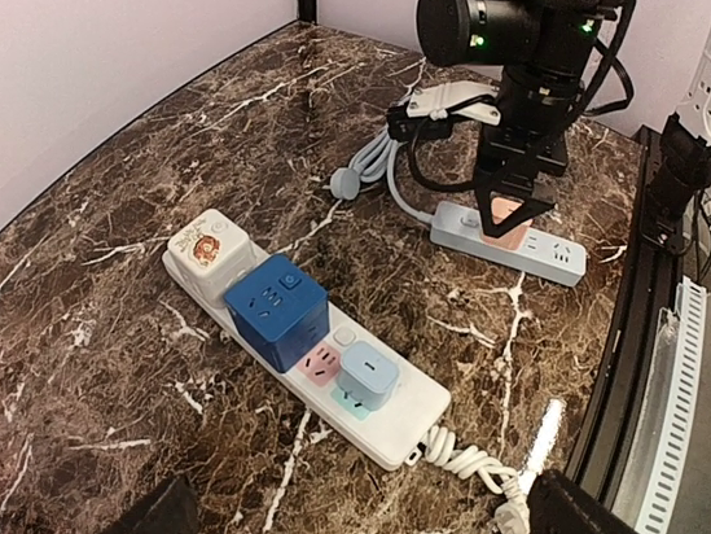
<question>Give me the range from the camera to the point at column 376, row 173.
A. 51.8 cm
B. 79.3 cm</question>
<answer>A.</answer>
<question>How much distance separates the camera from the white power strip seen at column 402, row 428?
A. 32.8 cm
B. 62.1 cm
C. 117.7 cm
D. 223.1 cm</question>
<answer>A.</answer>
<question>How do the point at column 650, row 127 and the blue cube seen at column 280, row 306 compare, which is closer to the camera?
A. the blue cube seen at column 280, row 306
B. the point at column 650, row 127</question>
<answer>A.</answer>
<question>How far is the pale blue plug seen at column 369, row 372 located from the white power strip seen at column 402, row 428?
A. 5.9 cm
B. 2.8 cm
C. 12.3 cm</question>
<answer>A.</answer>
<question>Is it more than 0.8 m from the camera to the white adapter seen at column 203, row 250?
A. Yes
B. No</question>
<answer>B.</answer>
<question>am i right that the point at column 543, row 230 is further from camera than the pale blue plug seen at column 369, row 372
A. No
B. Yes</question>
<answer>B.</answer>
